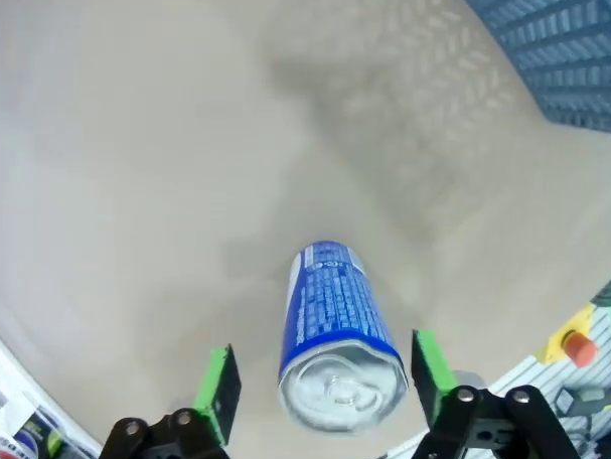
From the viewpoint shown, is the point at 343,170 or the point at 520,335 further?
the point at 520,335

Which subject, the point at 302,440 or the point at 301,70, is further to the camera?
the point at 302,440

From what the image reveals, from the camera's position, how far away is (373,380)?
122mm

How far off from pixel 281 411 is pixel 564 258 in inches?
11.10

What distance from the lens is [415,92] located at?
228 mm

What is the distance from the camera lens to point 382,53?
22.1 cm

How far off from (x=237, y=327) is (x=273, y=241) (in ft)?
0.248

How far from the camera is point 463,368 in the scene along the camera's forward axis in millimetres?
282

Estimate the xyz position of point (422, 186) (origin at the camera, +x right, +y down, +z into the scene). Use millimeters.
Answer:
(81, -30, 244)

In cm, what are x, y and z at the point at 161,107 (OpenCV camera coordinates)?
(-9.9, -8.5, 22.8)

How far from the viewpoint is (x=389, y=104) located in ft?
0.755

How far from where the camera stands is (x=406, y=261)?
0.257 meters

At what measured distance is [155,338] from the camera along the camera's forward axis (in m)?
0.272

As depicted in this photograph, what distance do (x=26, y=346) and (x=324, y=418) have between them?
0.327 metres

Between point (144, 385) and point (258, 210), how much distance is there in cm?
19.1

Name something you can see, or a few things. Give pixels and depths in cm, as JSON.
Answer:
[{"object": "blue can", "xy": [332, 322], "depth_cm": 13.3}]

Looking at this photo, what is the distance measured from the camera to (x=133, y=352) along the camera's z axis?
0.905 feet

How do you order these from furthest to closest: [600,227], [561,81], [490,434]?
1. [600,227]
2. [561,81]
3. [490,434]
